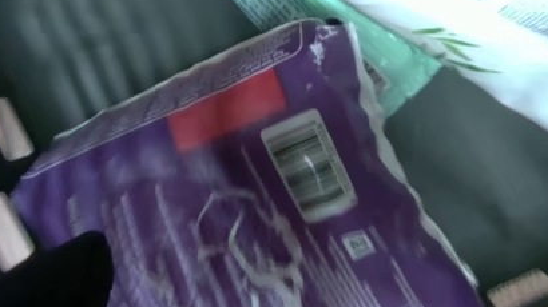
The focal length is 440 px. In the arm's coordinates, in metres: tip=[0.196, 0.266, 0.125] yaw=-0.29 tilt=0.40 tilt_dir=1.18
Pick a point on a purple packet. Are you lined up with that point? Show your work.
Purple packet: at (233, 176)
Where the gripper would land: (319, 208)
Gap right in the picture ≈ -0.027 m
Gap up in the picture ≈ 0.009 m
Picture right, in the arm's axes = (cos(yaw), sin(yaw)) = (cos(-0.29), sin(-0.29)) = (0.958, -0.286)
Picture up, in the arm's axes = (-sin(yaw), cos(yaw)) = (0.286, 0.958)
Move = gap right · picture right + gap up · picture up = -0.027 · (0.958, -0.286) + 0.009 · (0.286, 0.958) = (-0.023, 0.016) m
Target = tip + move = (0.196, 0.266) + (-0.023, 0.016) = (0.173, 0.282) m
Distance to move = √((-0.023)² + 0.016²) = 0.028 m
Lined up (within 0.02 m)? 0.028 ≥ 0.02, so no
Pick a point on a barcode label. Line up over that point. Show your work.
Barcode label: at (297, 142)
Where the gripper would land: (319, 208)
Gap right in the picture ≈ -0.007 m
Gap up in the picture ≈ 0.020 m
Picture right, in the arm's axes = (cos(yaw), sin(yaw)) = (cos(-0.29), sin(-0.29)) = (0.958, -0.286)
Picture up, in the arm's axes = (-sin(yaw), cos(yaw)) = (0.286, 0.958)
Move = gap right · picture right + gap up · picture up = -0.007 · (0.958, -0.286) + 0.020 · (0.286, 0.958) = (-0.001, 0.021) m
Target = tip + move = (0.196, 0.266) + (-0.001, 0.021) = (0.195, 0.287) m
Distance to move = √((-0.001)² + 0.021²) = 0.021 m
Lined up to begin with (within 0.02 m)? 0.021 ≥ 0.02, so no
